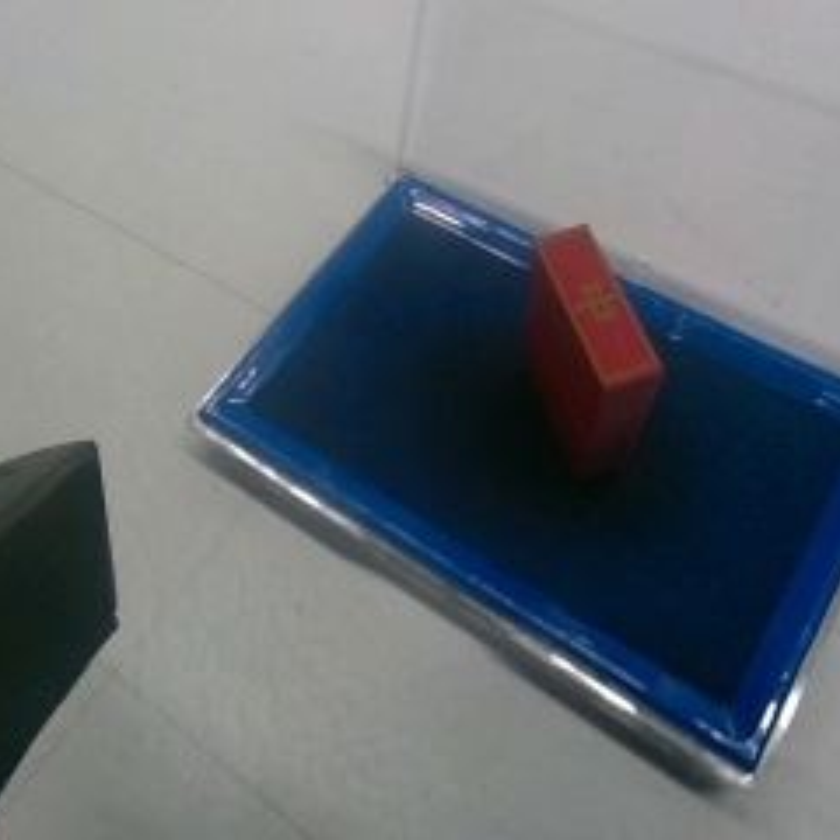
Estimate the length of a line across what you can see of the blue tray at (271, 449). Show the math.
Real size ~ 13.2 cm
Opposite edges: (267, 336), (831, 600)
Apparent size = sqrt((831 - 267)**2 + (600 - 336)**2) = 623 px
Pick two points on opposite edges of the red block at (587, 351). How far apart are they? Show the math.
Real size ~ 4.3 cm
Opposite edges: (536, 238), (630, 445)
Apparent size = sqrt((630 - 536)**2 + (445 - 238)**2) = 227 px
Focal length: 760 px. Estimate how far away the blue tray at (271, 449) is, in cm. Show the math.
Depth = focal length * real size / apparent size = 760 * 13.2 / 623 = 16.1 cm
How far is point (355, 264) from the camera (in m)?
0.189
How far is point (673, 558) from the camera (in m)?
0.151
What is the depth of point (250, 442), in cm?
17.0
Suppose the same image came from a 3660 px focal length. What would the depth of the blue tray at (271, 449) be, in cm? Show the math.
Depth = focal length * real size / apparent size = 3660 * 13.2 / 623 = 77.5 cm
